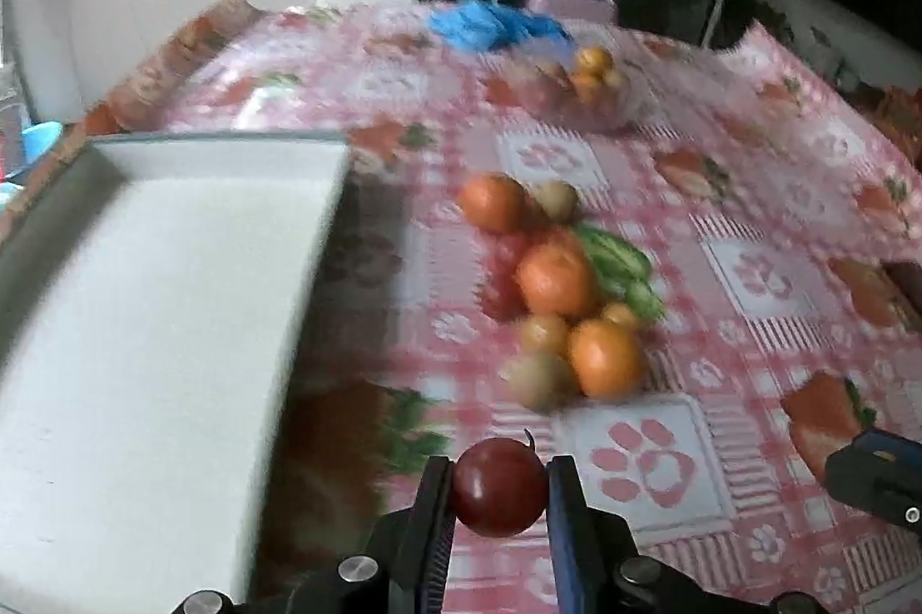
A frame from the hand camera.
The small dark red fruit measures 0.8 in across.
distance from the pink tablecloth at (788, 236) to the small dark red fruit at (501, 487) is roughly 14.4 in
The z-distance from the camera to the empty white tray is 8.3 in.
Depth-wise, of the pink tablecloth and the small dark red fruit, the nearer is the small dark red fruit.
